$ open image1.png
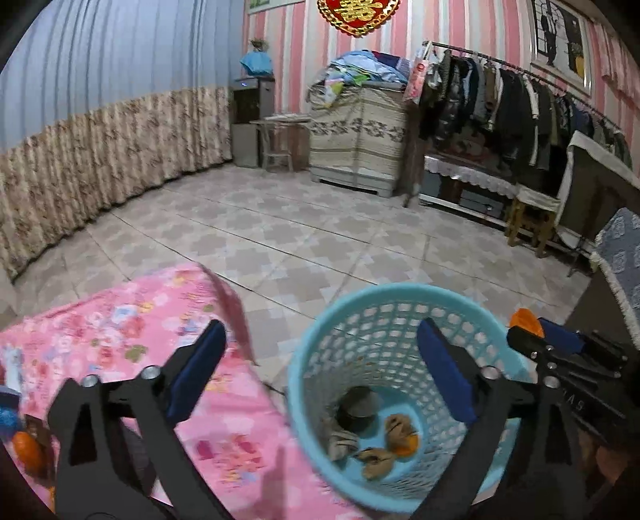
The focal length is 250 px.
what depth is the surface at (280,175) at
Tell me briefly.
Somewhere near 230 centimeters.

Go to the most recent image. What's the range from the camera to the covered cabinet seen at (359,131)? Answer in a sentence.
It's about 170 centimeters away.

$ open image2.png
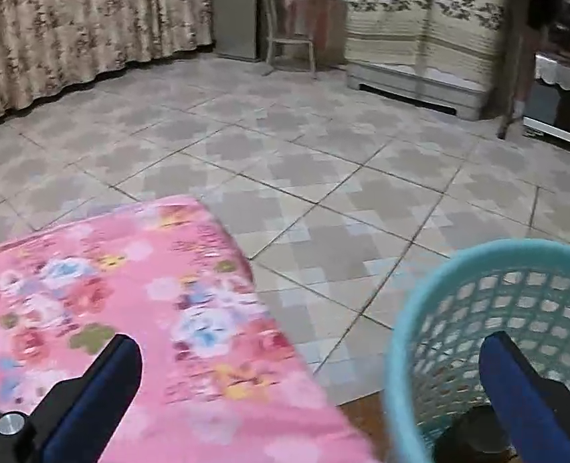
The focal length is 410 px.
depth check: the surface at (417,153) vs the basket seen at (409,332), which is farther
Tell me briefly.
the surface at (417,153)

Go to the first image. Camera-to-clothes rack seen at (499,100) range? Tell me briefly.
Depth: 107 centimeters.

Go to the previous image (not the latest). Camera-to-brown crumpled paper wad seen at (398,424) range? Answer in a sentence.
The camera is 27 centimeters from the brown crumpled paper wad seen at (398,424).

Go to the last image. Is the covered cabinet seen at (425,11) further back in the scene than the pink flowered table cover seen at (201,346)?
yes

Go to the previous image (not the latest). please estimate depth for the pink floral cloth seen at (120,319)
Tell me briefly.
23 centimeters.

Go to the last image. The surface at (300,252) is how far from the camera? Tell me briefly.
103 centimeters.

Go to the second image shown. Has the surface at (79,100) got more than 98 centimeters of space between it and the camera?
yes

